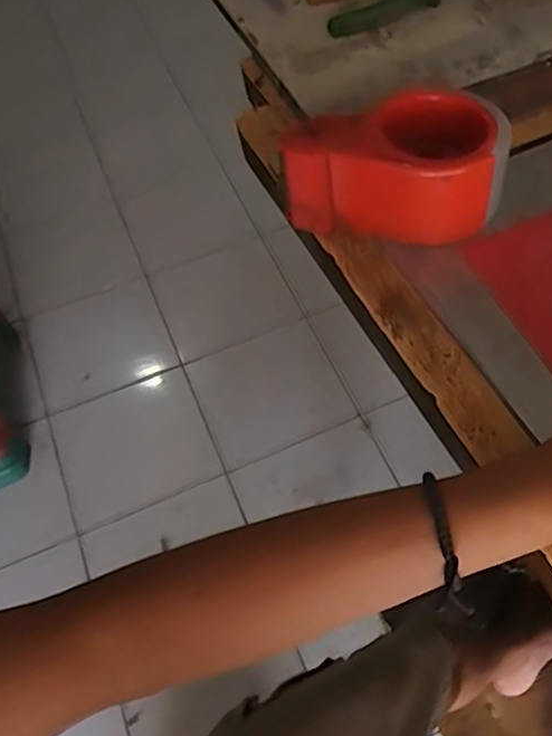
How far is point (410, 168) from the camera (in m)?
0.405
